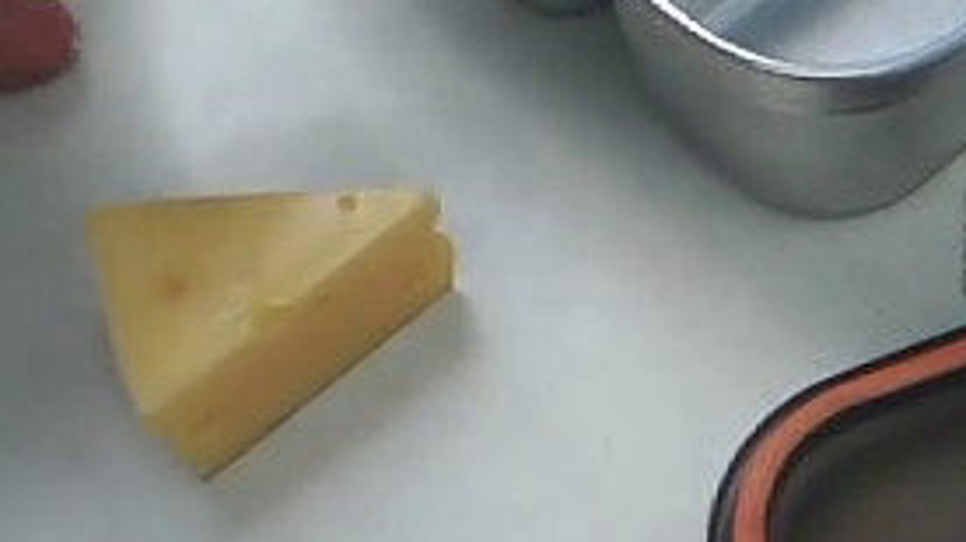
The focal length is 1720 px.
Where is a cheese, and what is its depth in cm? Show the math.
Location: (264, 298)
Edges: (114, 343), (414, 320)
Size in the image = √((414 - 114)² + (343 - 320)²) = 301 px
Actual size ≈ 6.2 cm
Depth = focal length · actual size / size in the image = 1720 · 6.2 / 301 = 35.4 cm
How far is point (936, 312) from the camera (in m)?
0.364
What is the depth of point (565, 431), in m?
0.357
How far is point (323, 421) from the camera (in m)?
0.363
